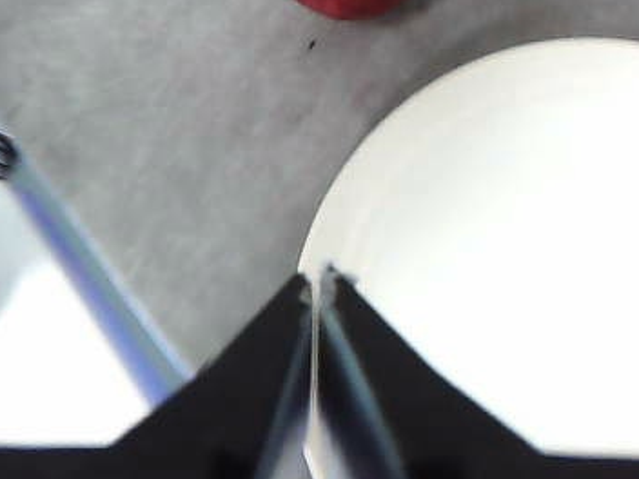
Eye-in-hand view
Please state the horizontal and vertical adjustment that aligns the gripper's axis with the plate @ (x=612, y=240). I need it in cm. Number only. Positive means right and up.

10.4, -7.1

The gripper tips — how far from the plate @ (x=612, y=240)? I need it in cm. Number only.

19.4

